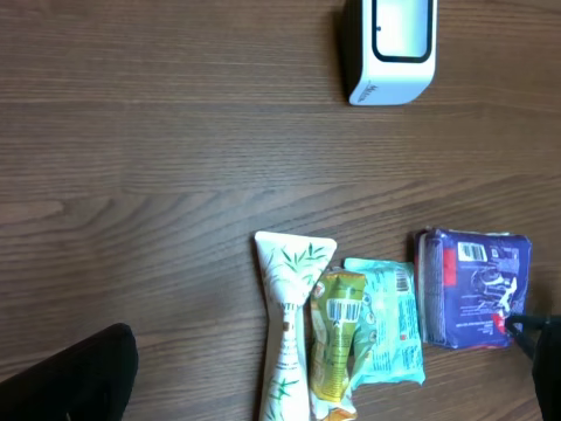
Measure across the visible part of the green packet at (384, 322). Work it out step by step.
True size ≈ 12.0 cm
Opposite edges: (381, 261), (388, 381)
Size in pixels = sqrt((388 - 381)^2 + (381 - 261)^2) = 120 px
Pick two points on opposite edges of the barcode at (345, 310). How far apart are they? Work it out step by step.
True size ≈ 2.9 cm
Opposite edges: (328, 309), (359, 311)
Size in pixels = sqrt((359 - 328)^2 + (311 - 309)^2) = 31 px
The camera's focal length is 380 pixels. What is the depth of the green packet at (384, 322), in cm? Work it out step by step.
Depth = focal length * true size / size in pixels = 380 * 12.0 / 120 = 38.0 cm
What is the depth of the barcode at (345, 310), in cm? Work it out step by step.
Depth = focal length * true size / size in pixels = 380 * 2.9 / 31 = 35.5 cm
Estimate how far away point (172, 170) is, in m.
0.362
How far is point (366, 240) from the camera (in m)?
0.424
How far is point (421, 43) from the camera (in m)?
0.397
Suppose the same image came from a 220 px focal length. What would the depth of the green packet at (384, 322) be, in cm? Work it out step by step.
Depth = focal length * true size / size in pixels = 220 * 12.0 / 120 = 22.0 cm
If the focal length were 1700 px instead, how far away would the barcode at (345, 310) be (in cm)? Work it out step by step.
Depth = focal length * true size / size in pixels = 1700 * 2.9 / 31 = 159.0 cm
